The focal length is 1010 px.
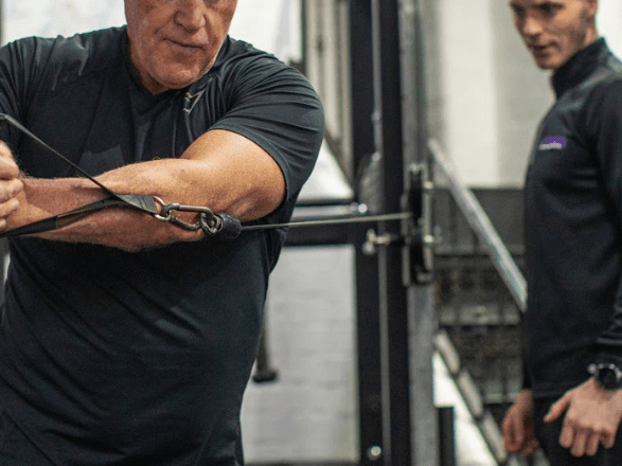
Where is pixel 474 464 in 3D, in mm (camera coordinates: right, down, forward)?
(572, 813, 3591)

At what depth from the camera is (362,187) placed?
3098 mm

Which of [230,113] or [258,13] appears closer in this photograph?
[230,113]

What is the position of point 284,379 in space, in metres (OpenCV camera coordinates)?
(-0.11, 0.63, 4.35)

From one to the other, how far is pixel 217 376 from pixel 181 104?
368 mm

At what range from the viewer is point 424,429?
2.78 m

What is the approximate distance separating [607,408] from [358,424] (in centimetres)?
140

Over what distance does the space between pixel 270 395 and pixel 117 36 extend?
10.0 feet

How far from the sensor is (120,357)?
1239mm

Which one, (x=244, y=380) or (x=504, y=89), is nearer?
(x=244, y=380)

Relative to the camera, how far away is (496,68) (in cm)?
540

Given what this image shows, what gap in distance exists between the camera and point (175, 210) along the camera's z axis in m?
1.14

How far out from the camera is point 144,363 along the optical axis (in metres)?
1.25

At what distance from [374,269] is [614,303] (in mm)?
1301

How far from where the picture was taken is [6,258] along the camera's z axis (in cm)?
361

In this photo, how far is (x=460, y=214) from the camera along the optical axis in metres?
4.69

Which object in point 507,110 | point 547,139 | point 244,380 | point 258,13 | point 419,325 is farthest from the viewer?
point 507,110

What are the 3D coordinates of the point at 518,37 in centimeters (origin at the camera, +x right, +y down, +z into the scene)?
(108, -102, 527)

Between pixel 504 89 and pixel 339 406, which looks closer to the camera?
pixel 339 406

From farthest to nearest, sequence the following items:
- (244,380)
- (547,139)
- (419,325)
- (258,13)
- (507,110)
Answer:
(507,110) > (258,13) > (419,325) > (547,139) > (244,380)

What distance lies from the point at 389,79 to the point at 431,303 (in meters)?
0.63

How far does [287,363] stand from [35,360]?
3.12m

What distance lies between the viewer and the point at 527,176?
2.21 meters
